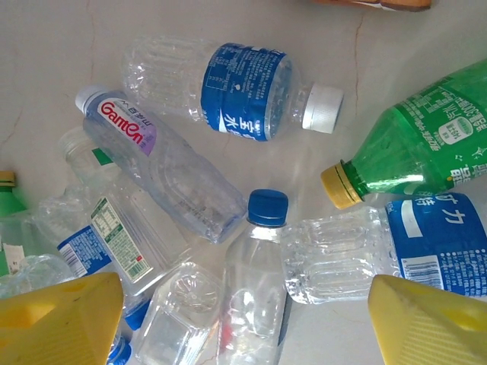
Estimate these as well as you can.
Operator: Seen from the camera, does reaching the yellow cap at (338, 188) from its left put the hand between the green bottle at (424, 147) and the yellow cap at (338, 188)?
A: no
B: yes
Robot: A
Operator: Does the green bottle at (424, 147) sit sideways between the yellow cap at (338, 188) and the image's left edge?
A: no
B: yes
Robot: A
